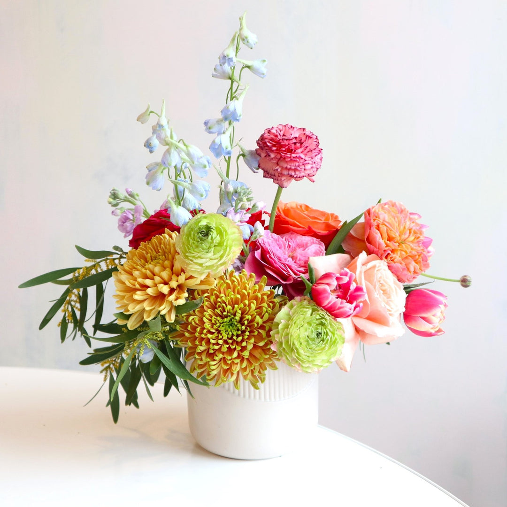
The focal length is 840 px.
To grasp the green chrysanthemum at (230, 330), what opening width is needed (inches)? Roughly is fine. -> 4 in
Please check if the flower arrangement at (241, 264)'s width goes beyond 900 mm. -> nope
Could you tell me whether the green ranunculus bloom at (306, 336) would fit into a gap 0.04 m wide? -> nope
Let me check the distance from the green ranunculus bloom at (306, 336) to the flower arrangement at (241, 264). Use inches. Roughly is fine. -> 5 in
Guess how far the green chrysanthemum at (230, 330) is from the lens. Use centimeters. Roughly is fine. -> 79 cm
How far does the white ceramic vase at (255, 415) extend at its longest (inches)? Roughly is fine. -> 5 in
